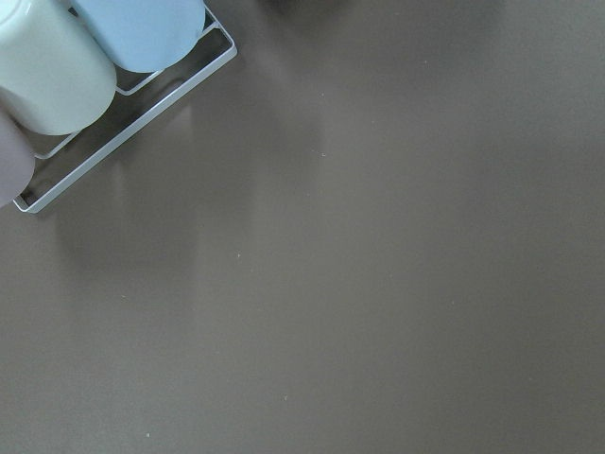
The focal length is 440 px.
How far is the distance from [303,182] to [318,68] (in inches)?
3.94

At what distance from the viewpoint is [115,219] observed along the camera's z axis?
37.9cm

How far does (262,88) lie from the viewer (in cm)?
38.2

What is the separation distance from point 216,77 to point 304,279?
0.630 feet

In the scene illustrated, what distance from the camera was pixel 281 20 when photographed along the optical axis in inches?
15.16

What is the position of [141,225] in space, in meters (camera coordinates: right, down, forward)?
(-0.139, -0.003, 0.377)

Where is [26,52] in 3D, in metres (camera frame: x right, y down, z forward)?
(-0.158, -0.101, 0.250)

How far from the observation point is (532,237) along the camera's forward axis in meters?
0.368

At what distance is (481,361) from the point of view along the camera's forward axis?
362 millimetres

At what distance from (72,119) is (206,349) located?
0.668 ft

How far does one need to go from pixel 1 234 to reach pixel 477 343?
0.417 m

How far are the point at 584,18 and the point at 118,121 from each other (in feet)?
1.353

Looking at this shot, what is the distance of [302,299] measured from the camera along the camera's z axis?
0.370 meters

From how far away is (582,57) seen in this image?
375mm

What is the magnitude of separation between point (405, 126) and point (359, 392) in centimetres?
22.8

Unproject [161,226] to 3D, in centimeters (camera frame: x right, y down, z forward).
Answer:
(-12.1, -0.3, 37.7)

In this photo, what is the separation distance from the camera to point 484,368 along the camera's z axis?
36.2cm

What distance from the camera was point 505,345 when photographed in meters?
0.363
